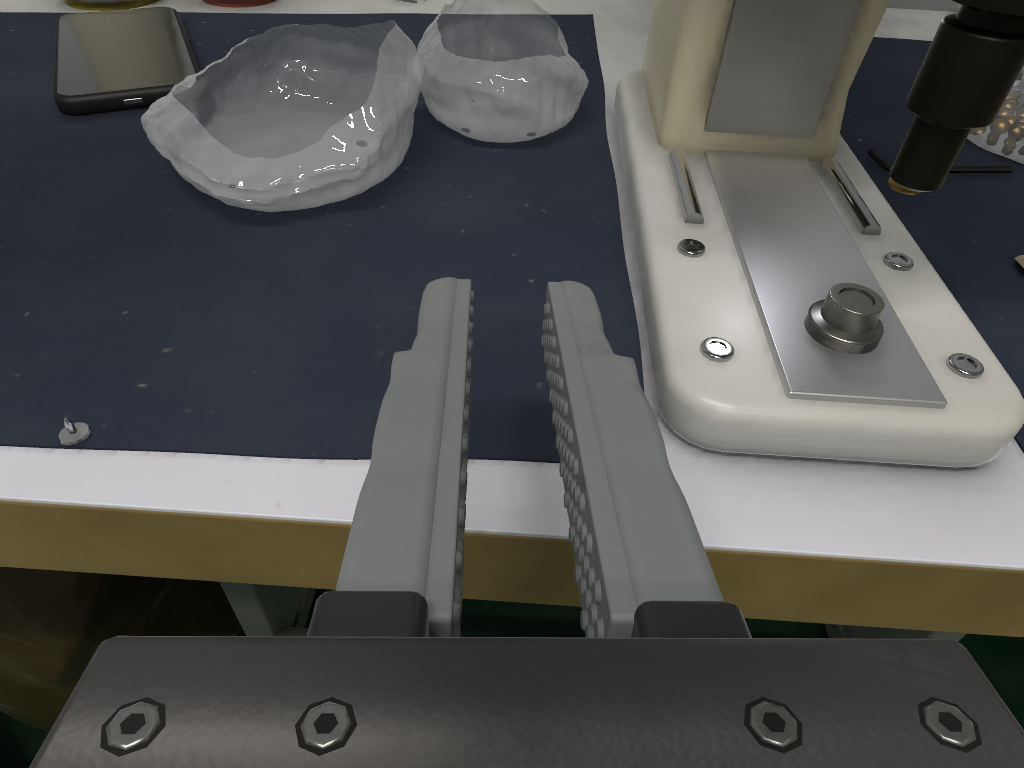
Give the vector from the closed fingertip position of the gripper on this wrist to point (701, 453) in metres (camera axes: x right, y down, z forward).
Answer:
(0.062, 0.040, 0.049)

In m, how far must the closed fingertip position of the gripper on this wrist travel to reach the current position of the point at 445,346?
0.04

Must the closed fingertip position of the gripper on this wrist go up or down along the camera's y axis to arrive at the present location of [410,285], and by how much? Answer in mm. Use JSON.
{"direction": "up", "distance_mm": 22}

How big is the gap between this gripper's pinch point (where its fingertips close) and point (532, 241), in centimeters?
14.1

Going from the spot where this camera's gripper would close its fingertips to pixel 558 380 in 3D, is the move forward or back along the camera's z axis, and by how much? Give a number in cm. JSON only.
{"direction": "back", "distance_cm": 3.8}

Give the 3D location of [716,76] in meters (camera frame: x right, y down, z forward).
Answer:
(0.092, -0.138, 0.302)

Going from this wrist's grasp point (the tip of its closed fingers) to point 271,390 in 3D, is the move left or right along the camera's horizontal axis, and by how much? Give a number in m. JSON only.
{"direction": "left", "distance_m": 0.080}

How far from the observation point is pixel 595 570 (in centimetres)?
8.9

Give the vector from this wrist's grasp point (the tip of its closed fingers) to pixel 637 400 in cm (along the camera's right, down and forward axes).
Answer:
(2.3, 2.1, -5.0)

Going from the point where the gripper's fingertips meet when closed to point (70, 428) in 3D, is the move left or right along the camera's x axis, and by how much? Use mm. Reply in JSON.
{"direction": "left", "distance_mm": 134}

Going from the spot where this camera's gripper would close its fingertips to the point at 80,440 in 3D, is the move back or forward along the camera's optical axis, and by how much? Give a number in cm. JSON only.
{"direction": "forward", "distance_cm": 4.0}

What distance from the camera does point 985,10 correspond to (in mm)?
149

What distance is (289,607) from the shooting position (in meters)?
0.86

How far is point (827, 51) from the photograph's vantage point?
0.958 feet

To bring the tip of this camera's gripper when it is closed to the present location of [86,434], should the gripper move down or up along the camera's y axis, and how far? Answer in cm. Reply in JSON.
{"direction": "down", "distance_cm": 3.4}

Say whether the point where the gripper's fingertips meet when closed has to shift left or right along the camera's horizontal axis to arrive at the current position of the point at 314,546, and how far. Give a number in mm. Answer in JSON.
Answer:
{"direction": "left", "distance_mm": 58}

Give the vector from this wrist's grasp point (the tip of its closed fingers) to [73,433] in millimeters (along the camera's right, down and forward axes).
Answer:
(-134, 33, 40)
